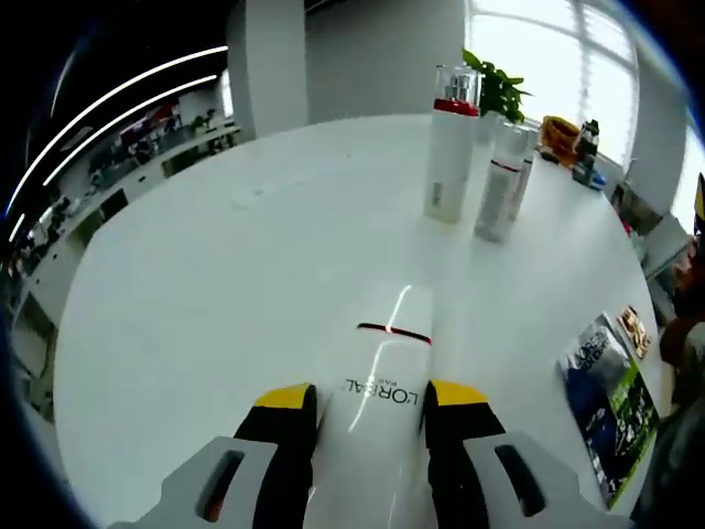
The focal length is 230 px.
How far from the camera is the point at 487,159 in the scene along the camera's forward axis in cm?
46.0

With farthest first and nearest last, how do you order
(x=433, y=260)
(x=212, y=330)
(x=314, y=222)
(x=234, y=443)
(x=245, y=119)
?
(x=245, y=119) → (x=314, y=222) → (x=433, y=260) → (x=212, y=330) → (x=234, y=443)

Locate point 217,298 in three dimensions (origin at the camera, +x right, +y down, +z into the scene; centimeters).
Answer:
(-12.2, 1.6, 16.7)

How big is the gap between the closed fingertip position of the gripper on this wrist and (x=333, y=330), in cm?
3.4

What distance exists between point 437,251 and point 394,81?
281.3cm

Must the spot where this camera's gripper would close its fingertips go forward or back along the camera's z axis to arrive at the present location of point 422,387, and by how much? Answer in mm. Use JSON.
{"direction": "back", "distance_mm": 25}

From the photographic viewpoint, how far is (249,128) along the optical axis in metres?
1.96

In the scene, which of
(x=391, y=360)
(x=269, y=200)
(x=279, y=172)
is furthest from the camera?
(x=279, y=172)

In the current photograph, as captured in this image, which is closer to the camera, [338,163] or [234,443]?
[234,443]

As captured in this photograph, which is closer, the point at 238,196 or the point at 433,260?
the point at 433,260

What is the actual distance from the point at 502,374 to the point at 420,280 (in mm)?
94

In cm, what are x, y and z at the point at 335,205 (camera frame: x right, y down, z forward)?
(-3.4, -8.6, 26.5)

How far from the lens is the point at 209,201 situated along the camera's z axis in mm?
311

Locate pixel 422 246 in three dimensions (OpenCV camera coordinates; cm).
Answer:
(5.3, -3.0, 20.8)

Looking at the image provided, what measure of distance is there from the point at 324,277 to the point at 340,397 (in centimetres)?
10.4

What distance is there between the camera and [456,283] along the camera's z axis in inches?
6.88

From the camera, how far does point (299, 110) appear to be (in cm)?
212.8

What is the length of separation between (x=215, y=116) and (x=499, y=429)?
16.910ft

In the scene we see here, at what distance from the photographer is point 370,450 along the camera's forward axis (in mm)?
79

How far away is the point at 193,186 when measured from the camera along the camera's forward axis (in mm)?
388

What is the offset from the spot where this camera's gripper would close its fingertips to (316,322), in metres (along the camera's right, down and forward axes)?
(-0.029, -0.021, 0.028)

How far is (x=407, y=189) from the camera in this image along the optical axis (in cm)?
29.8

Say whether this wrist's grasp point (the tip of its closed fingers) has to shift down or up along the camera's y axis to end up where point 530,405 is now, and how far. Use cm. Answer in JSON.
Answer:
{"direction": "down", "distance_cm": 2.8}

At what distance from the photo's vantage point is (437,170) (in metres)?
0.20

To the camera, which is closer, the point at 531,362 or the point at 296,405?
the point at 296,405

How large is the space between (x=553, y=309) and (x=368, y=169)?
0.33 metres

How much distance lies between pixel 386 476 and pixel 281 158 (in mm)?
541
